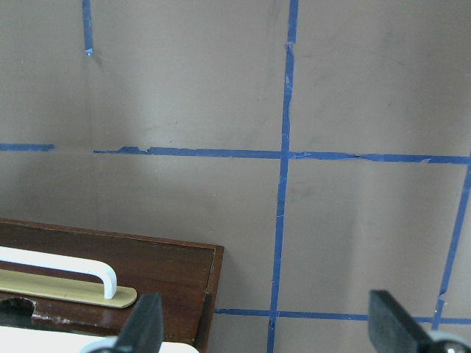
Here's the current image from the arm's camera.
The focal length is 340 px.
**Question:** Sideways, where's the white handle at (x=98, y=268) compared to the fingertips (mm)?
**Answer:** 136 millimetres to the left

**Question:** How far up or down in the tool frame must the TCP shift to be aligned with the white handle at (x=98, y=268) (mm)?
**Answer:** 41 millimetres down

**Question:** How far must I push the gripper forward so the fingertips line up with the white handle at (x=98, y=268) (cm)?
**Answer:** 14.3 centimetres

